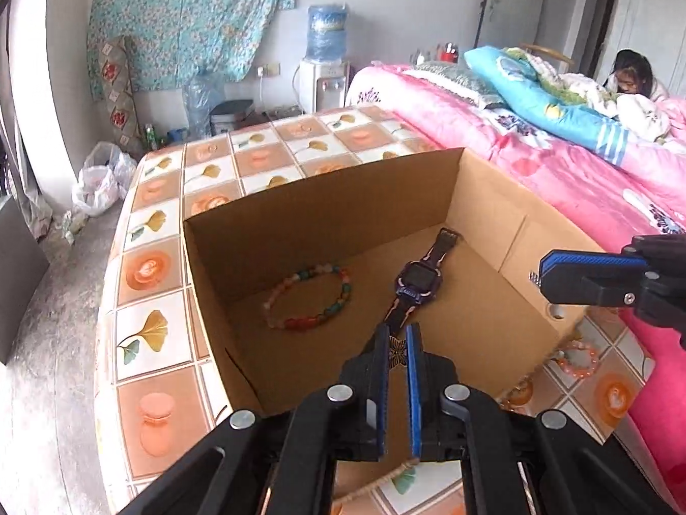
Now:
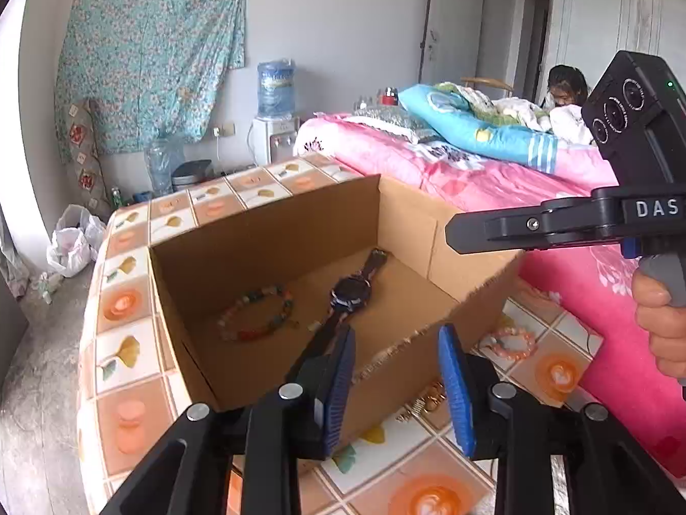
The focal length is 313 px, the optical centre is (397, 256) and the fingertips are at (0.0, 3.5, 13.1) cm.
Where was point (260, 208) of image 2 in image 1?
[318, 175]
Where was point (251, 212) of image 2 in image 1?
[305, 179]
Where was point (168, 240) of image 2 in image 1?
[204, 206]
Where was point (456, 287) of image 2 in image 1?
[529, 288]
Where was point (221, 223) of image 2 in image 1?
[269, 193]
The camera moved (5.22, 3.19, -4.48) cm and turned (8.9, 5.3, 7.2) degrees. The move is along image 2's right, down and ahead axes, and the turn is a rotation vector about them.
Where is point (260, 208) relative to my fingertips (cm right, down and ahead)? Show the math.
Match in image 1: (318, 175)
Lens distortion: too large to triangulate
Depth ≈ 30.7 cm
Right of the camera ≈ -14.6 cm
Down from the camera ≈ -5.1 cm
From the fingertips = (right, down, depth) - fingertips = (-14.6, -5.1, 30.7) - (0.0, 3.5, 13.1) = (-14.6, -8.6, 17.6) cm
Between the fingers? no
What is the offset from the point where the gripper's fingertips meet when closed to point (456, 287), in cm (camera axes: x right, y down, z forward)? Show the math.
Match in image 1: (529, 288)
Lens distortion: too large to triangulate
Depth ≈ 37.2 cm
Right of the camera = (x - centre x) × depth / focal length = (456 - 397) × 37.2 / 313 = 7.0 cm
Down from the camera = (y - centre y) × depth / focal length = (287 - 256) × 37.2 / 313 = 3.7 cm
From the fingertips = (right, down, depth) - fingertips = (7.0, 3.7, 37.2) - (0.0, 3.5, 13.1) = (7.0, 0.2, 24.1) cm
Between the fingers? no
